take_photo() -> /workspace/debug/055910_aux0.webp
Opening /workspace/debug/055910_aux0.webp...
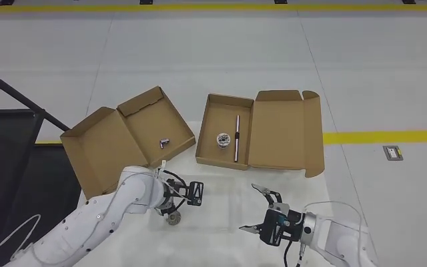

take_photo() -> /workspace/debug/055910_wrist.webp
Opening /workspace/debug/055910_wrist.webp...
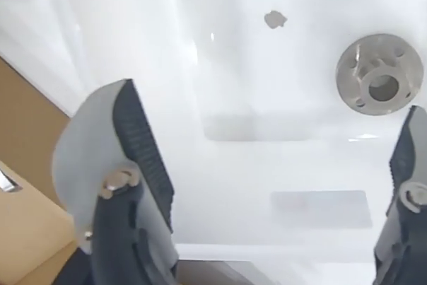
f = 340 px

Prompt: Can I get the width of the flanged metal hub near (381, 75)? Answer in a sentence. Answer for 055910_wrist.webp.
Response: The width across the flanged metal hub near (381, 75) works out to 0.053 m.

